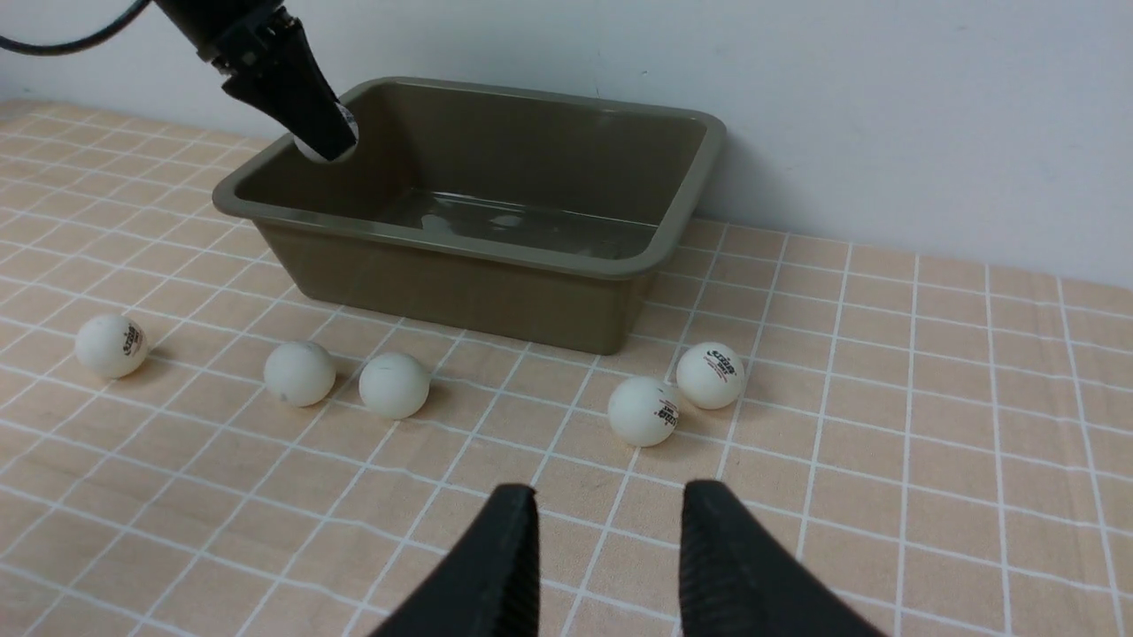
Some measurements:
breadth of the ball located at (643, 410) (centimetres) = 4.0
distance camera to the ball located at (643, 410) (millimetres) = 442
